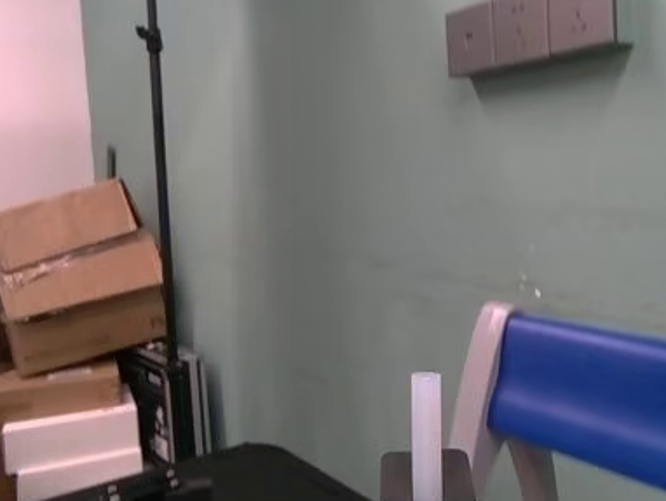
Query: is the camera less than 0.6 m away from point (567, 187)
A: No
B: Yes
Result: A
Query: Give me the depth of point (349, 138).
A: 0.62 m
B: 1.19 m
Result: B
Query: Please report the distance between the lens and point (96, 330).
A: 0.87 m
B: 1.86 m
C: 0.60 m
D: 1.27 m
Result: B
